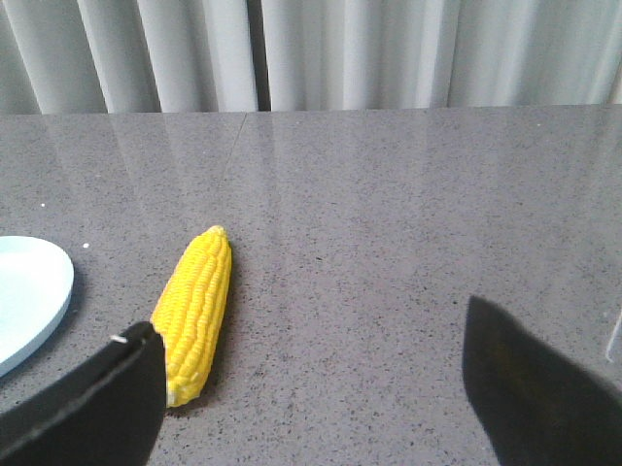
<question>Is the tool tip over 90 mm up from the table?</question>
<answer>yes</answer>
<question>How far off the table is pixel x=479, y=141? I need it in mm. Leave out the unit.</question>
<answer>0</answer>
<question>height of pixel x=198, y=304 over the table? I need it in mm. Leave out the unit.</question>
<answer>46</answer>
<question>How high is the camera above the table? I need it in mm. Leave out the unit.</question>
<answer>286</answer>
